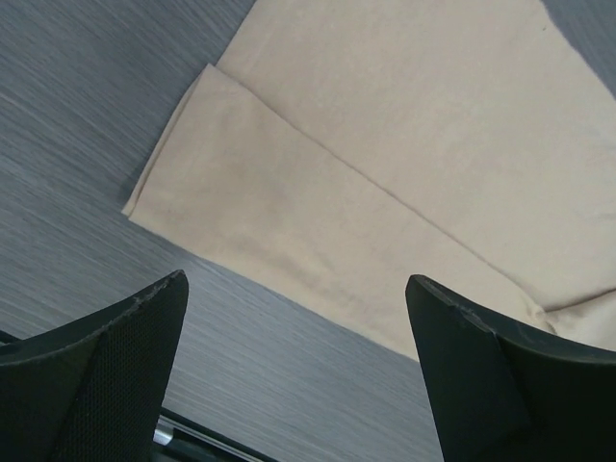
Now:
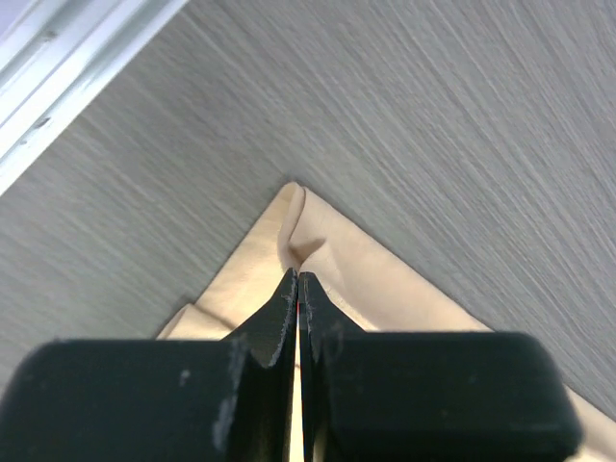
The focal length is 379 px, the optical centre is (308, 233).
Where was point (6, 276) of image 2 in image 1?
[39, 28]
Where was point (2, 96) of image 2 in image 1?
out of view
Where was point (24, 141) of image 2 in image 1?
out of view
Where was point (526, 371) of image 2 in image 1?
on the gripper
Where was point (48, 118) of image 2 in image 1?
out of view
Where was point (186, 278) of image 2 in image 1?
[203, 43]
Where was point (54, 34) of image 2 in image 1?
out of view
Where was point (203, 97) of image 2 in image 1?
out of view
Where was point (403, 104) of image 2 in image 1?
out of view
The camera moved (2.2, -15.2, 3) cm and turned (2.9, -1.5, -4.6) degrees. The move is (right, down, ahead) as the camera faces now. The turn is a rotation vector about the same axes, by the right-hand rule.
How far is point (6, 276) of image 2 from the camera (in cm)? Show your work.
Same point in image 1: (39, 28)
Lens distortion: small
With the camera's turn undone = (39, 28) rotated by (-2.9, 1.5, 4.6) degrees = (76, 36)
Disparity in y = 36 - 276 = -240 px
Pixels from centre = 36 - 233 = -197 px
Depth = (focal length * move down - pixels from centre * move ahead) / disparity = (379 * (-15.2) - (-197) * 3) / (-240) = (-5760.8 - (-591)) / (-240) = -5169.8 / (-240) = 21.5 cm
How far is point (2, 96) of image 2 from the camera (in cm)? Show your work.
Same point in image 1: out of view, so can't triangulate
Depth ~ 19.8 cm
